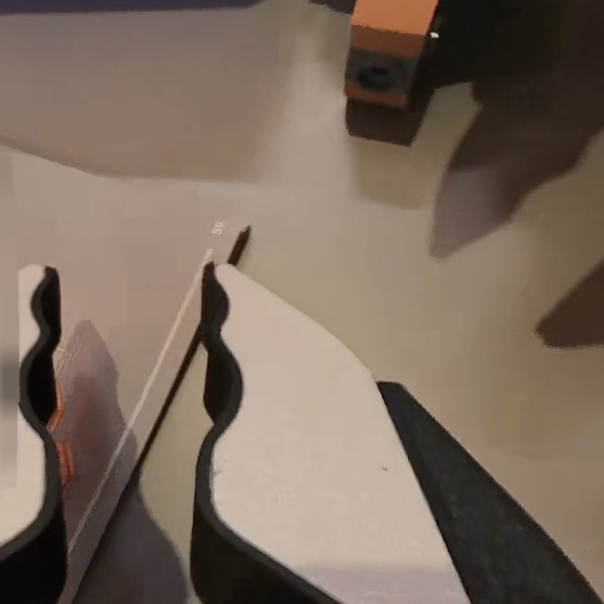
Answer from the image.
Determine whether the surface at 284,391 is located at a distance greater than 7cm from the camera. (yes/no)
yes
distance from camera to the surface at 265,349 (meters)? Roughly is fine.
0.10m
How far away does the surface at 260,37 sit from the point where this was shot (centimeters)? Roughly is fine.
19cm
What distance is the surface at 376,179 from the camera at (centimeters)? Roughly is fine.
17cm
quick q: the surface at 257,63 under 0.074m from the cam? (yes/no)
no
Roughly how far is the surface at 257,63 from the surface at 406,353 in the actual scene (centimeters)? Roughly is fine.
9cm
